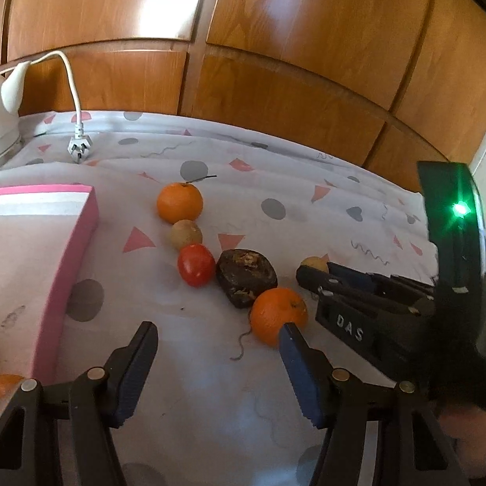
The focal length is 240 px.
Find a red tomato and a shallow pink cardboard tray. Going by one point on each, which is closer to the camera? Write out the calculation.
Red tomato: at (196, 263), depth ≈ 16.1 cm
Shallow pink cardboard tray: at (21, 281), depth ≈ 13.4 cm
Comparison: 13.4 < 16.1
Closer: shallow pink cardboard tray
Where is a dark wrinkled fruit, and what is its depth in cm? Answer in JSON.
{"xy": [244, 273], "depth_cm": 16.3}
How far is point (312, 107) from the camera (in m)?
0.334
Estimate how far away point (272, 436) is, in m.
0.111
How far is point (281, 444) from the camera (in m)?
0.108
